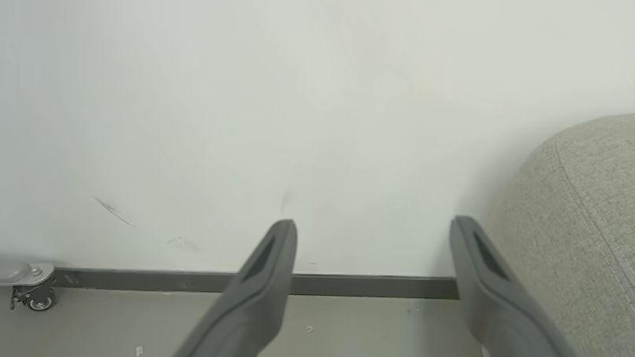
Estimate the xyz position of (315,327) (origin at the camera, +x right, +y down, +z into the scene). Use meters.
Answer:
(-0.005, 0.220, 0.548)

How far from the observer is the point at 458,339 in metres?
0.497

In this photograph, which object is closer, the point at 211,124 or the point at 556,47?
the point at 556,47

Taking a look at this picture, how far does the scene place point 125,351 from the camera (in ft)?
1.825

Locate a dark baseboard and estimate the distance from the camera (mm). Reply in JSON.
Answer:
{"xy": [360, 285], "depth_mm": 548}

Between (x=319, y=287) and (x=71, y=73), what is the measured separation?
1.299 ft

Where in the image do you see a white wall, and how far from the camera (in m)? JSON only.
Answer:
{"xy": [321, 53], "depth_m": 0.396}

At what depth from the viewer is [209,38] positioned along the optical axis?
0.414 metres

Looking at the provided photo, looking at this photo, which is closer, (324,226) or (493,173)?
(493,173)

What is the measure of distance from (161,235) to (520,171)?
1.563 feet

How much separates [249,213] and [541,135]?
354 millimetres

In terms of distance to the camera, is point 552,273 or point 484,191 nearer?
point 552,273

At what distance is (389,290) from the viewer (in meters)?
0.544

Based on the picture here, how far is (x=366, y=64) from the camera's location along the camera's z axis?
0.390m

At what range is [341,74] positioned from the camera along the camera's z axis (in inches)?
15.82

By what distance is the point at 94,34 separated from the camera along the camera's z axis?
436 millimetres

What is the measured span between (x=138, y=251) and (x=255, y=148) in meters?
0.277

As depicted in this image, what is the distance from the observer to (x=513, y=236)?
0.946 ft

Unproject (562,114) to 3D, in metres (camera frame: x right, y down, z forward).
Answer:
(0.237, -0.063, 0.367)
